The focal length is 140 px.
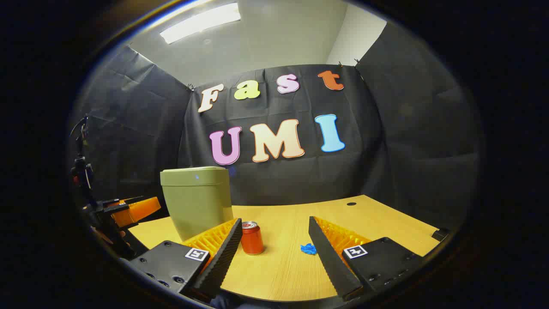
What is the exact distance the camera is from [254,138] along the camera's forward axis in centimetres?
93.8

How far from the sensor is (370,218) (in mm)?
433

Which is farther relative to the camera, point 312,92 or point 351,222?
point 312,92

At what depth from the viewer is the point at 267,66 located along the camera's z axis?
95.5 cm

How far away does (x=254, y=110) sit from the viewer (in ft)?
3.107

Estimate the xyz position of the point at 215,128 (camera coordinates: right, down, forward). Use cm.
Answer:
(-43.7, -36.3, 101.8)

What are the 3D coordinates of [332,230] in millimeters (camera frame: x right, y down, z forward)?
(55, 62, 104)

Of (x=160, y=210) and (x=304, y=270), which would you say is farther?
(x=160, y=210)

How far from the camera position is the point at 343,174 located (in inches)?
31.63

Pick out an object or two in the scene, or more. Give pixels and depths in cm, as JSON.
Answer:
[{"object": "yellow wooden desk", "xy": [283, 266], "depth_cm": 25.8}, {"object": "bin", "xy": [197, 201], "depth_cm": 31.0}, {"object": "small blue crumpled paper", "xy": [308, 248], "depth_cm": 32.1}, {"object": "red pop can", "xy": [251, 238], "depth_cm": 30.5}]

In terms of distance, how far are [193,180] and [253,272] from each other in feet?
0.954

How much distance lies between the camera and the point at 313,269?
0.224 metres

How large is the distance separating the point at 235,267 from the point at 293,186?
679mm

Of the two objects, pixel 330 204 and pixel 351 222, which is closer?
pixel 351 222

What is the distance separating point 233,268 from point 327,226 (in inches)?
11.61

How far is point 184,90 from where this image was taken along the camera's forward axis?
3.326 feet

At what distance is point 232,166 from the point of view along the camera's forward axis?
0.975 meters

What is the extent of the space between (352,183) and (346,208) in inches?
9.75
